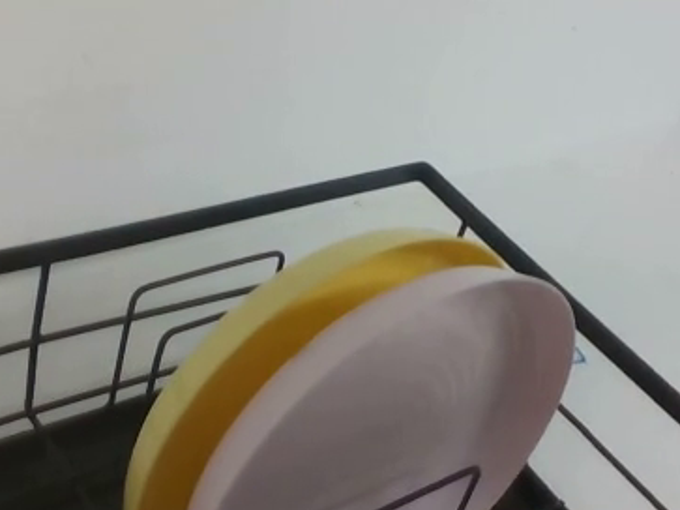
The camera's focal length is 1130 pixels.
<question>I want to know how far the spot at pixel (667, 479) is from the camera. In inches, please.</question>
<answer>It's about 24.0 in away.</answer>
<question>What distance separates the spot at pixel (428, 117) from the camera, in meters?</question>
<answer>Estimated at 0.712 m.</answer>
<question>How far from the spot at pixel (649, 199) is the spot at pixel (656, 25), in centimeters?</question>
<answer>It's about 12.5 cm.</answer>
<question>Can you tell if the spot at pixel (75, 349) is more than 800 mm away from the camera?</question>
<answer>No.</answer>
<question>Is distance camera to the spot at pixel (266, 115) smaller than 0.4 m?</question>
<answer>No.</answer>
